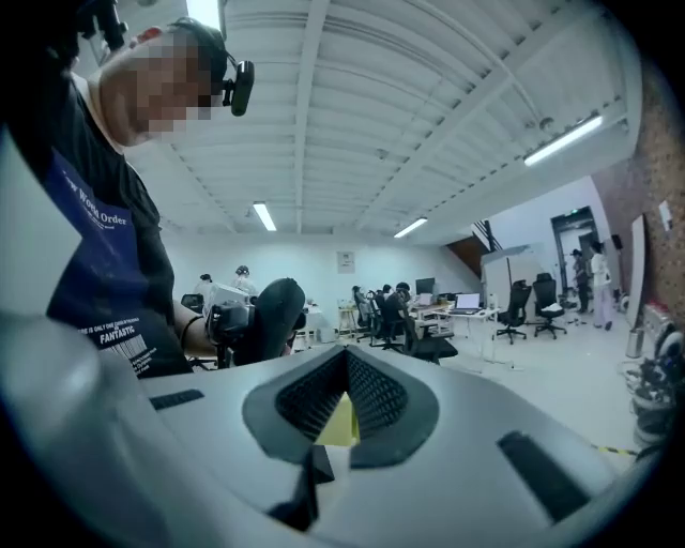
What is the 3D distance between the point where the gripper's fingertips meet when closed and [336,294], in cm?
402.9

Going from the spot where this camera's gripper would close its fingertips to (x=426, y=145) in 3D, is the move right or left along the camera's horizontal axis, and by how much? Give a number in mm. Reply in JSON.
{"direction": "right", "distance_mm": 1009}

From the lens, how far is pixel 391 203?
3271mm

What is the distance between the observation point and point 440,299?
8.910 feet

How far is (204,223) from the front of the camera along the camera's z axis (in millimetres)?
3299

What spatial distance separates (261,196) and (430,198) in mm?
3360

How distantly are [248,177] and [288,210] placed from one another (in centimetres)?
124.8

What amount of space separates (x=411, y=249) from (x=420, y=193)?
2.281 metres

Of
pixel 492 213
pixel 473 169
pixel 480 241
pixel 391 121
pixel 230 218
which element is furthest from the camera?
pixel 480 241

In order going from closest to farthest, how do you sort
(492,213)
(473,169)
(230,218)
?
(473,169) < (492,213) < (230,218)

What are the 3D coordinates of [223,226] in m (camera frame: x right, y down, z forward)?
(-3.271, -1.078, 3.651)

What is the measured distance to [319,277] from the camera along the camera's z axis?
13.455 feet

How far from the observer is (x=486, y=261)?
348.3 cm

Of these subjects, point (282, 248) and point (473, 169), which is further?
point (282, 248)

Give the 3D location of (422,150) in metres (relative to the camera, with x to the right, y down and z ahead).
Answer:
(0.983, -1.495, 1.698)

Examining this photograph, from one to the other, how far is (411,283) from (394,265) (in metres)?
0.744

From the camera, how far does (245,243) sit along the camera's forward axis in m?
3.828

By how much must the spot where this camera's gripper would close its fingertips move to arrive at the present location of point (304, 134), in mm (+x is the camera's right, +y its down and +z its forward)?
(-416, -1414, 1255)

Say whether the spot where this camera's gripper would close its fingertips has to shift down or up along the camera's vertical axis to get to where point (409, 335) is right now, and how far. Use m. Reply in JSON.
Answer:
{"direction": "down", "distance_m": 0.713}

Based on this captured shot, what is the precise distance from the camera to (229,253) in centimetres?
366.1

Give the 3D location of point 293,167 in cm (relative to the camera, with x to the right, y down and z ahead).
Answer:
(-75.1, -143.9, 207.2)

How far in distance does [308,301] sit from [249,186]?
8.578 ft

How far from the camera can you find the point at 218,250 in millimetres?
3578

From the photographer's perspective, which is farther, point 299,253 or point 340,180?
point 299,253

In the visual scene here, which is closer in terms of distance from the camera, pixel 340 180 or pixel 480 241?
pixel 340 180

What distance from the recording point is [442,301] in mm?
2695

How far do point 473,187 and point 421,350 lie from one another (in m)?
3.049
